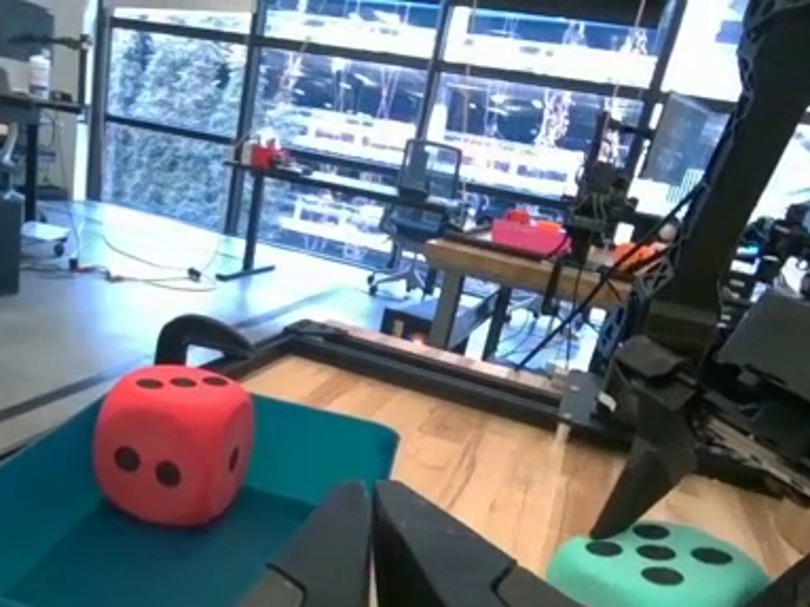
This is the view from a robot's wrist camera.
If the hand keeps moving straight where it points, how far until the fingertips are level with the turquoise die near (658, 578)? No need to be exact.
6 inches
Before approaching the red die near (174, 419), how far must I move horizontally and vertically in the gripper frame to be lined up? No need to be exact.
Left by 4 inches, down by 4 inches
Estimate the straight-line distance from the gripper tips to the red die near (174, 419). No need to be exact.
12 inches
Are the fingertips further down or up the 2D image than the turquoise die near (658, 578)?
Up
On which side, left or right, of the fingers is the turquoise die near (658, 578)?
Right
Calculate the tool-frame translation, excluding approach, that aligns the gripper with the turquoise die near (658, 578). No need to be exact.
Right by 6 inches, down by 5 inches
